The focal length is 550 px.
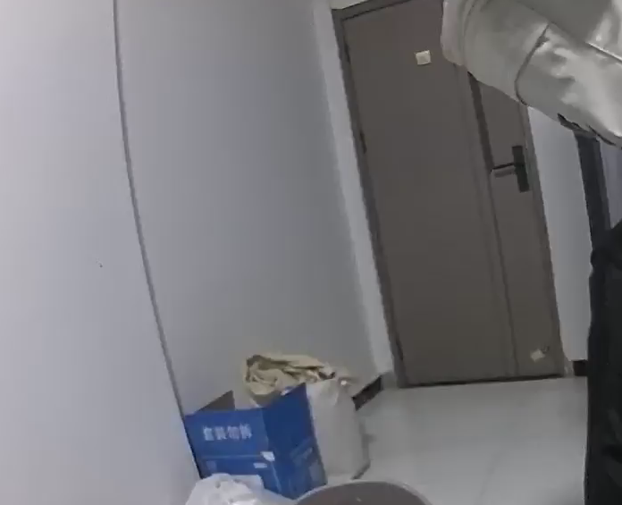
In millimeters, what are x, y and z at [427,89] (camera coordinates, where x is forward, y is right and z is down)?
(2554, 514, -804)

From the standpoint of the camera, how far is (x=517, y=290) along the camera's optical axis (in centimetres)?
241.6

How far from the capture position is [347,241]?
8.750 feet

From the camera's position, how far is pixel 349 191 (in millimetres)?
2724

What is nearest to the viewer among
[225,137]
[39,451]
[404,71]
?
[39,451]

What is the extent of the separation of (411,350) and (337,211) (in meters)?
0.790

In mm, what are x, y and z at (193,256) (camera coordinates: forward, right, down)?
(1708, -366, -2)

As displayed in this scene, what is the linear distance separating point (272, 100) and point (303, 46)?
0.503 m

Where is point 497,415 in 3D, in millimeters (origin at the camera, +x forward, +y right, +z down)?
(1988, 724, 623)

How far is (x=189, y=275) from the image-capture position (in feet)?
5.503

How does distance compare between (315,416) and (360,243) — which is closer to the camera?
(315,416)

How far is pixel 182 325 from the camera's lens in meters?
1.605

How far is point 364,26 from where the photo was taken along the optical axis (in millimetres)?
2684

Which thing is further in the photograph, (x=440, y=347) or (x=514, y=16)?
(x=440, y=347)

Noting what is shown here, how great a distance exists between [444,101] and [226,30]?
3.510ft

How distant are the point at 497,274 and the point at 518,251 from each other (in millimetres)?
152

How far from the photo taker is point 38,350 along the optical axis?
1161 mm

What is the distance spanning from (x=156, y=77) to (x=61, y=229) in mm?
634

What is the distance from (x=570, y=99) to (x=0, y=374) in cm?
115.7

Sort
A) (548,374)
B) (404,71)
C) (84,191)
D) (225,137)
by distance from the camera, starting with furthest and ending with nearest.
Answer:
(404,71), (548,374), (225,137), (84,191)

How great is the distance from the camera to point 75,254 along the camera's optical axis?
4.309 feet

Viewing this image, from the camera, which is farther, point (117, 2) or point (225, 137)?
point (225, 137)

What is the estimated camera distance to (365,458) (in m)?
1.741
